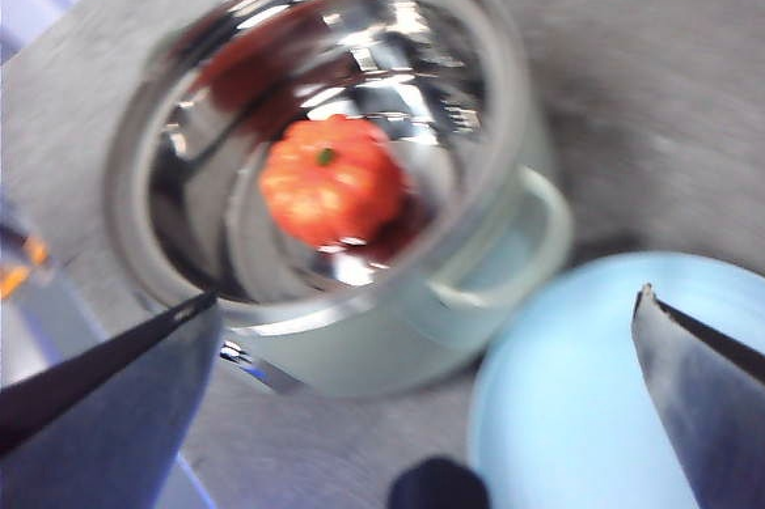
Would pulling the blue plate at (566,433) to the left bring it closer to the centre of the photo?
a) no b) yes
b)
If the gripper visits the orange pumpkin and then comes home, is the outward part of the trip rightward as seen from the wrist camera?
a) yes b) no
b)
